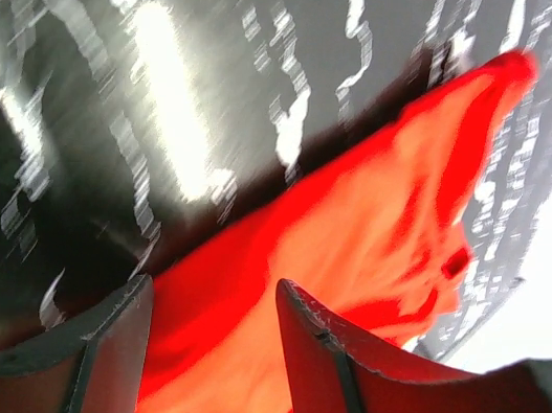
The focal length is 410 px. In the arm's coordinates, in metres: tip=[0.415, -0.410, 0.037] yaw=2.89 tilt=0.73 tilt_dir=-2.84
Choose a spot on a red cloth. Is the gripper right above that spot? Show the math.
Red cloth: at (365, 233)
Spot straight below the gripper: (213, 285)
Offset right in the image: about 0.091 m
Offset up in the image: about -0.008 m, ignoring height (the point only appears above the landing spot because of the viewpoint)
Image right, in the arm's axes = (cos(yaw), sin(yaw)) = (cos(2.89), sin(2.89)) = (-0.969, 0.249)
Image up, in the arm's axes = (-sin(yaw), cos(yaw)) = (-0.249, -0.969)
Move = offset right * image right + offset up * image up = 0.091 * (-0.969, 0.249) + (-0.008) * (-0.249, -0.969) = (-0.086, 0.030) m
New position = tip + move = (0.415, -0.410) + (-0.086, 0.030) = (0.329, -0.380) m
Length of the move = sqrt((-0.086)^2 + 0.030^2) = 0.091 m
Lined up (within 0.02 m)? 0.091 >= 0.02, so no
